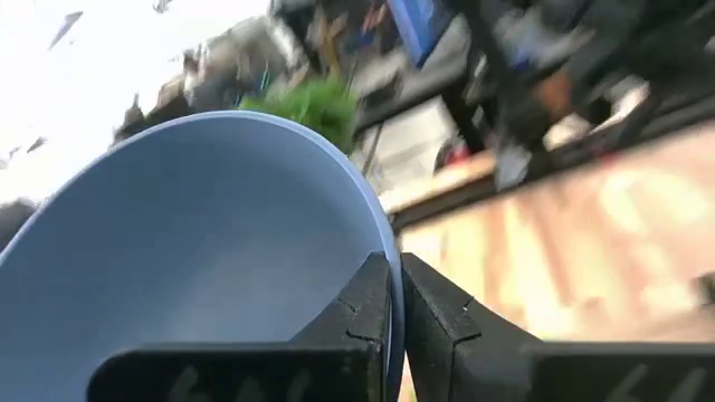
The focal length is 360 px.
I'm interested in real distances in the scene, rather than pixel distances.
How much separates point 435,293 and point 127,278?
0.150 metres

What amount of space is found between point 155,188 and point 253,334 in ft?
0.260

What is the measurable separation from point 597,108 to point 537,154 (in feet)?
1.381

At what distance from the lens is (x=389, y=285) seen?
0.083 metres

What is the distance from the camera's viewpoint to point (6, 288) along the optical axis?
14.0 cm

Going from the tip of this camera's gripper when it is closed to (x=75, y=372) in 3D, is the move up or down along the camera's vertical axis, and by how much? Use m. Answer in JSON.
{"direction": "down", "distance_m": 0.050}

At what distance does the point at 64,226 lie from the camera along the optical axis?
15.1cm

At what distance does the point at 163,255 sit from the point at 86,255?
3.0 cm

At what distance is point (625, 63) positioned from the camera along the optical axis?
0.251 m

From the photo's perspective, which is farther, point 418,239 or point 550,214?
point 418,239

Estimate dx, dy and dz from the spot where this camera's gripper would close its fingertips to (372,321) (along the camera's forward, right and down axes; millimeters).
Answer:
(-45, -8, 2)

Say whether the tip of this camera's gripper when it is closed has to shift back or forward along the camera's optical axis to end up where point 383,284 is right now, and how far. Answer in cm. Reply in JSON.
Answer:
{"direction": "back", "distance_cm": 2.9}

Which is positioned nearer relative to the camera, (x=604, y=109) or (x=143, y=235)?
(x=143, y=235)

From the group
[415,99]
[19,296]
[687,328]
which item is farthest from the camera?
[415,99]

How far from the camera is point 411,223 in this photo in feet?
2.705

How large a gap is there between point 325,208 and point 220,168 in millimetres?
50

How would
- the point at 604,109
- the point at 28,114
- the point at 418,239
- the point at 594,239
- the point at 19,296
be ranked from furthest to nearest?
the point at 28,114 → the point at 418,239 → the point at 594,239 → the point at 604,109 → the point at 19,296

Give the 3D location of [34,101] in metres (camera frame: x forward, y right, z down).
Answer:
(3.890, -3.551, -1.124)

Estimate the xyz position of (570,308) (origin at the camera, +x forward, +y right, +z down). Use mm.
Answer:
(473, 276, 138)

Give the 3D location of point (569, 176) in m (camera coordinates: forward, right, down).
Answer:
(0.659, 0.382, -0.050)

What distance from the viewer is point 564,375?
35 mm

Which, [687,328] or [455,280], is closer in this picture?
[687,328]

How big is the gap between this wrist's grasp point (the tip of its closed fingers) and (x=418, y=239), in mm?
676

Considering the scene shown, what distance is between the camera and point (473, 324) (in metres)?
0.063

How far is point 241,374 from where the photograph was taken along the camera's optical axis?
0.035m

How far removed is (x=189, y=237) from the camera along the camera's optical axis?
171 mm

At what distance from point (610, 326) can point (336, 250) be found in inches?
16.97
